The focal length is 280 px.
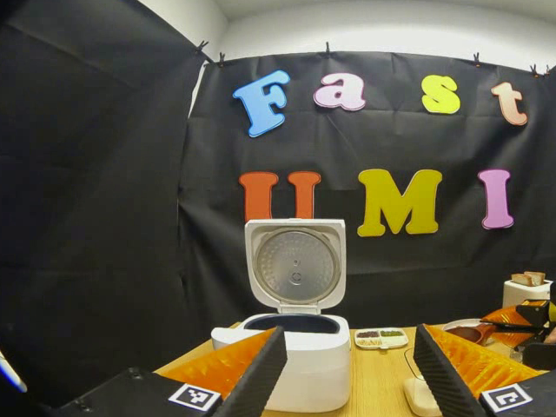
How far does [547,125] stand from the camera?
2.399 feet

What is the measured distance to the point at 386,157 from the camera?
3.211 ft

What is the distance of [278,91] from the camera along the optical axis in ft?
3.704

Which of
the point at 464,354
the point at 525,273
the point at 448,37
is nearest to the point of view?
the point at 464,354

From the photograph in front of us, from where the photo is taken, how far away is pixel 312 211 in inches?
40.59

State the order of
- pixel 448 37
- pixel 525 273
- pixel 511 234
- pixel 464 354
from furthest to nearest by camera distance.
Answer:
pixel 448 37
pixel 511 234
pixel 525 273
pixel 464 354

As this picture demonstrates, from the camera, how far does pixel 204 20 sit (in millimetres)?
1537

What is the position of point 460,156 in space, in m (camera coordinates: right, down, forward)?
(0.693, -0.236, 0.884)

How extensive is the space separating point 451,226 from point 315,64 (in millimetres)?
997

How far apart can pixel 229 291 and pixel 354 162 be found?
754mm

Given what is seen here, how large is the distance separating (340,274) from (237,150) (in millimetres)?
765

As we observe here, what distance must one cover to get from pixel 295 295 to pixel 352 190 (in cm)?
54.7

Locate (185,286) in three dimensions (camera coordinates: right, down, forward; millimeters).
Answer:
(-407, 356, 1085)

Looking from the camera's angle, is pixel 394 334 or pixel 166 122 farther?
pixel 166 122

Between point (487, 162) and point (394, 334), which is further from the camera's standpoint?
point (487, 162)

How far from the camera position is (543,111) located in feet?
2.419

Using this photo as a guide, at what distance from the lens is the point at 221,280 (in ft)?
3.505

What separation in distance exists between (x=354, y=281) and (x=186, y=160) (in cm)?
87.8

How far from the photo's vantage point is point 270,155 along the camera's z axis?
1099 mm

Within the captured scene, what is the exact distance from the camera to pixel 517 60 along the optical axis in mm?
846

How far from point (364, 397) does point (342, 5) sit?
242.4cm

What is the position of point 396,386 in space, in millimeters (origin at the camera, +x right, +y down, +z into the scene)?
(197, 399, 401)
